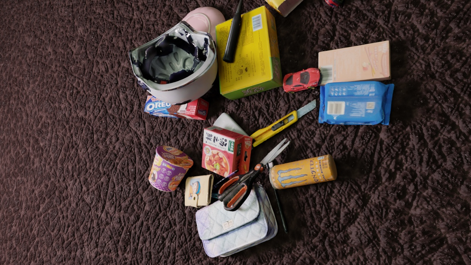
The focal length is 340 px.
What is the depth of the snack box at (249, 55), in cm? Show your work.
Edges: (249, 11), (249, 95)
Real size parallel to the image plane ≈ 22.4 cm
Size in the image = 95 − 11 = 84 px
Depth = focal length × real size ÷ size in the image = 340 × 22.4 ÷ 84 = 90.7 cm
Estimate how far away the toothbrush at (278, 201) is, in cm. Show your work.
Edges: (269, 162), (287, 231)
Real size parallel to the image plane ≈ 17.4 cm
Size in the image = √((287 − 269)² + (231 − 162)²) = 71 px
Depth = focal length × real size ÷ size in the image = 340 × 17.4 ÷ 71 = 83.3 cm
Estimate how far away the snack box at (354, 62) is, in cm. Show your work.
Edges: (318, 67), (390, 60)
Real size parallel to the image plane ≈ 16.6 cm
Size in the image = √((390 − 318)² + (67 − 60)²) = 72 px
Depth = focal length × real size ÷ size in the image = 340 × 16.6 ÷ 72 = 78.4 cm
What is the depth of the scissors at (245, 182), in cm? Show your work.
Edges: (284, 138), (228, 211)
Real size parallel to the image plane ≈ 22.4 cm
Size in the image = √((284 − 228)² + (211 − 138)²) = 92 px
Depth = focal length × real size ÷ size in the image = 340 × 22.4 ÷ 92 = 82.8 cm
